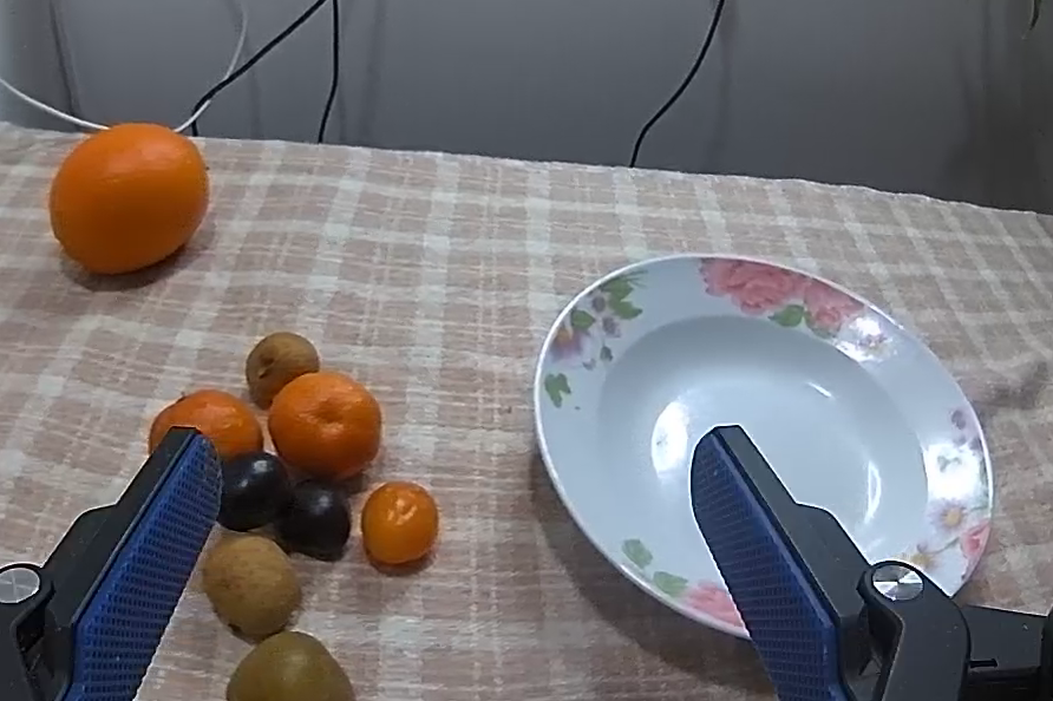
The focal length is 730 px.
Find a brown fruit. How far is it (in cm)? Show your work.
Position in the image: (282, 354)
Endpoints: (247, 384), (308, 341)
Span in pixels = √((308 − 247)² + (384 − 341)²) = 75 px
Physical span ≈ 2.8 cm
Depth = focal length × physical span ÷ span in pixels = 730 × 2.8 ÷ 75 = 27.3 cm
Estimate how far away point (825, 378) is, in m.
0.273
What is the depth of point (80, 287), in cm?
30.2
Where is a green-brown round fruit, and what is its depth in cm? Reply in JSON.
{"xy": [289, 695], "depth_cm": 15.1}
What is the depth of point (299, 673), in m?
0.156
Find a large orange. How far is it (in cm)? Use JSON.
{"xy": [131, 189], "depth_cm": 28.8}
